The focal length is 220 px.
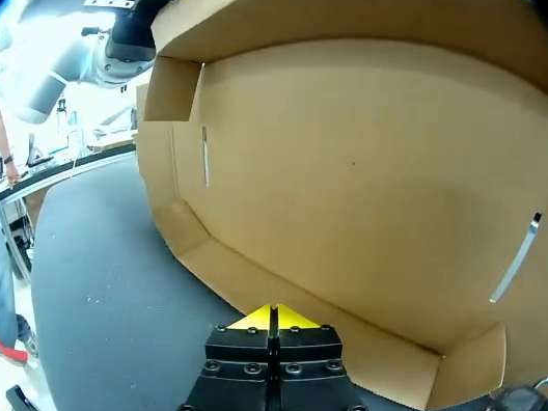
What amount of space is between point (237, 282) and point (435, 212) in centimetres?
11.9

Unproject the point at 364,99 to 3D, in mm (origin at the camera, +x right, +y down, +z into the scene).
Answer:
(38, -46, 79)

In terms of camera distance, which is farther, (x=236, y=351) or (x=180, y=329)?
(x=180, y=329)

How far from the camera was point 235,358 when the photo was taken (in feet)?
0.203

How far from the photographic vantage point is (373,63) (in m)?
0.071

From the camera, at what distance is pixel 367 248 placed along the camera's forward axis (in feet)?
0.314

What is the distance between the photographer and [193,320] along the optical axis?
10.4cm

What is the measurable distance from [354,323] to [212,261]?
106 mm

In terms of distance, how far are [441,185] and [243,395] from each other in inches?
3.95

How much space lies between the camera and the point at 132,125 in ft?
7.240

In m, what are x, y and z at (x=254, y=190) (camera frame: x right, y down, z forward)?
(-0.012, -0.009, 0.136)

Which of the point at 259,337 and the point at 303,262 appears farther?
the point at 303,262

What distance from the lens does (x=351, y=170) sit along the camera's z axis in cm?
9.3

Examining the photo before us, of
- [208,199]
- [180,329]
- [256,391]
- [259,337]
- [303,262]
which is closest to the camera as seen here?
[256,391]

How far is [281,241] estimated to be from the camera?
0.131 m

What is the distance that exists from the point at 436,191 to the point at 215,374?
105 millimetres

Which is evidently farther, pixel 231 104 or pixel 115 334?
pixel 231 104

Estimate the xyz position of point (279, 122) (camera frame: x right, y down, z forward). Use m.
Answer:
(0.003, -0.044, 0.111)

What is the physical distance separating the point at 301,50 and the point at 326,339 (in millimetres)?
129

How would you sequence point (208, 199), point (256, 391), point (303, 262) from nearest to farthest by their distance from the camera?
1. point (256, 391)
2. point (303, 262)
3. point (208, 199)

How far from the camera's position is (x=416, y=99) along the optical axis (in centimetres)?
6.5

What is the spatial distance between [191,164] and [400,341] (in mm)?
197

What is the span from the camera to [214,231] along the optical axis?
0.580ft
